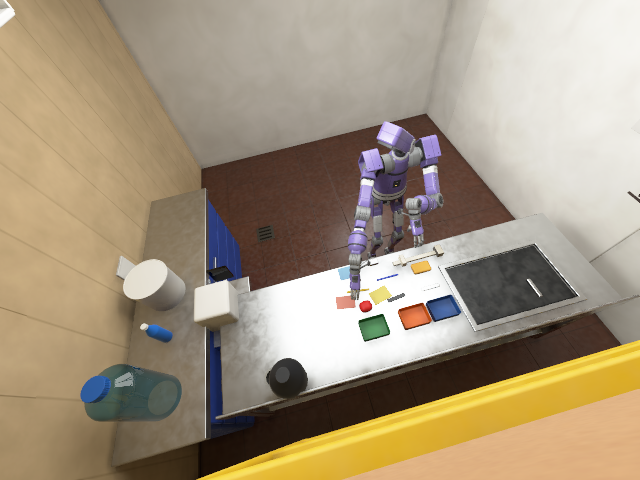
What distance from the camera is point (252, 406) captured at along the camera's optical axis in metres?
1.391

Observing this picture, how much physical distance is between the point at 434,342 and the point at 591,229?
69.34 inches

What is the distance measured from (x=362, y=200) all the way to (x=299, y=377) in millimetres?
1041

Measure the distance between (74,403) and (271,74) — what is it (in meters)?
3.337

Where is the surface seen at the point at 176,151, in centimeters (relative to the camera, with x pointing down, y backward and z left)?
(-104.2, -320.4, 169.0)

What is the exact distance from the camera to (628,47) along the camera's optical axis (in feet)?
5.477

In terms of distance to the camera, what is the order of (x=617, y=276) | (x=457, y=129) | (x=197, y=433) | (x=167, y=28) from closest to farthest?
(x=197, y=433) < (x=617, y=276) < (x=167, y=28) < (x=457, y=129)

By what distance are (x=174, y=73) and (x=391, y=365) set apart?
347.2 cm

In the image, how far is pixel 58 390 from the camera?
1.193 meters

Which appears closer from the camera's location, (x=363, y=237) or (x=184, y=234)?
(x=363, y=237)

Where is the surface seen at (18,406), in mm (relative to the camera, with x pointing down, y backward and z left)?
(633, -1035, 1147)

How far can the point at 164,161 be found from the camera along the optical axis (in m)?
2.820

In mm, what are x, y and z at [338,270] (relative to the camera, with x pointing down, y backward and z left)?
(208, -1859, -126)

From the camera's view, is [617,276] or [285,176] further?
[285,176]

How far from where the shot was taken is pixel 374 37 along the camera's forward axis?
10.199 feet

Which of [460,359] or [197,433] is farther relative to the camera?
[460,359]

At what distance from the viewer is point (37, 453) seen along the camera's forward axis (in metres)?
1.056

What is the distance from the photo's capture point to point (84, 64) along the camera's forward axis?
1.952 metres

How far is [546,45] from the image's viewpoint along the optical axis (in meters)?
2.138

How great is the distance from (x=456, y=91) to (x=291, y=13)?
6.850 feet

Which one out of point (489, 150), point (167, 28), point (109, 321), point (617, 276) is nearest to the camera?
point (109, 321)

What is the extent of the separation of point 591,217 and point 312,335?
236.2 cm

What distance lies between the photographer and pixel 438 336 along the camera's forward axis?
5.129ft
